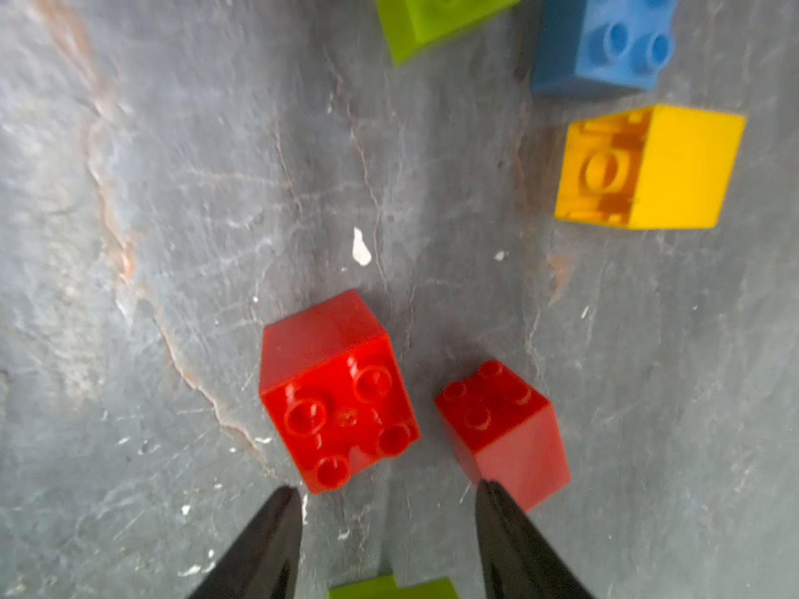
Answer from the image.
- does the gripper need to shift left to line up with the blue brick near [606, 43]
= nope
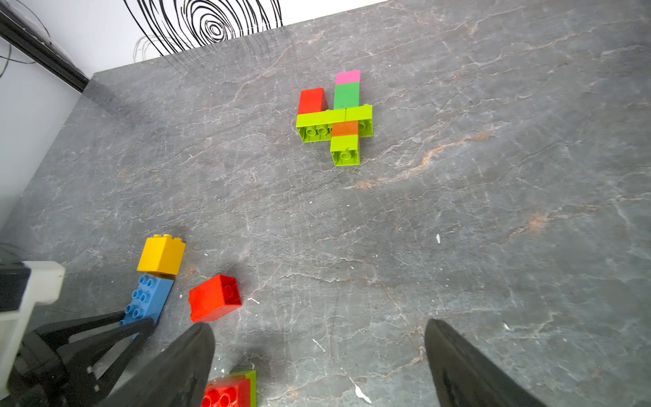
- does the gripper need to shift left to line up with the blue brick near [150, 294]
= yep
